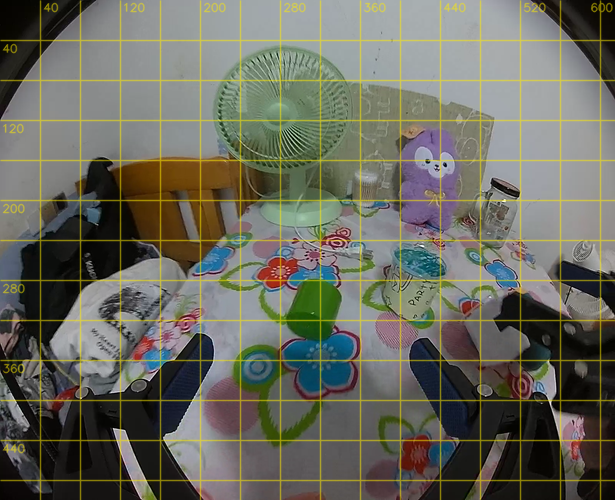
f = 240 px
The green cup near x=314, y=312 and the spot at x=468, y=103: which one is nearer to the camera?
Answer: the green cup near x=314, y=312
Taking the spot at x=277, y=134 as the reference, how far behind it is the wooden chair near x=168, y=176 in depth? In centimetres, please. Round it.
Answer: ~26 centimetres
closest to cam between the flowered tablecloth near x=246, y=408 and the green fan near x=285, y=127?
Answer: the flowered tablecloth
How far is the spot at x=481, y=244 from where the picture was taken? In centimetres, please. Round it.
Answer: ~42 centimetres
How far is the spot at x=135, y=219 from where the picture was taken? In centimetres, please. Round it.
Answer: ~70 centimetres
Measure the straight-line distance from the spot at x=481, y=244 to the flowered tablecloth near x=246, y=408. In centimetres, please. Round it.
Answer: ~52 centimetres
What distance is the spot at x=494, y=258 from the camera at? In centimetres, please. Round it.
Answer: ~38 centimetres
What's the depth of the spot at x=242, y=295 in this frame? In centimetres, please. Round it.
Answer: ~31 centimetres
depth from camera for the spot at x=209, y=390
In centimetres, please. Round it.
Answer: ~20 centimetres
